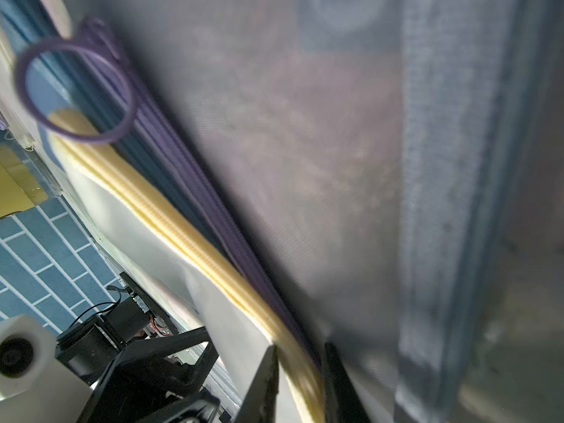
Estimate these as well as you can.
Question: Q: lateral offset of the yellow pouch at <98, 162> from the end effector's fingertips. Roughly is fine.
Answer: left 5 cm

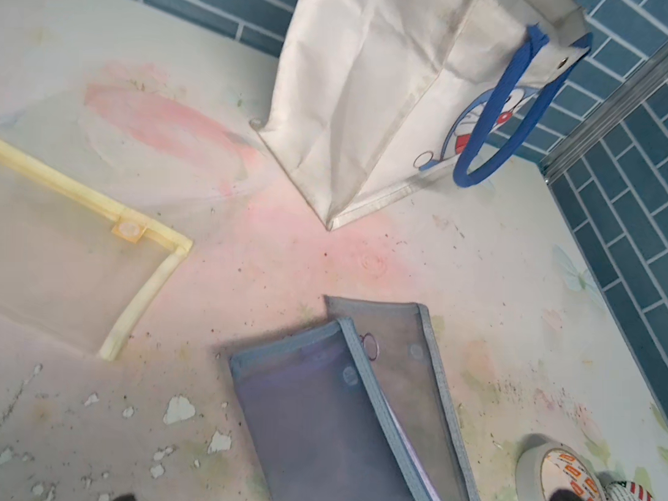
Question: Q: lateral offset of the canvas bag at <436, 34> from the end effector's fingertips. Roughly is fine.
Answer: right 7 cm

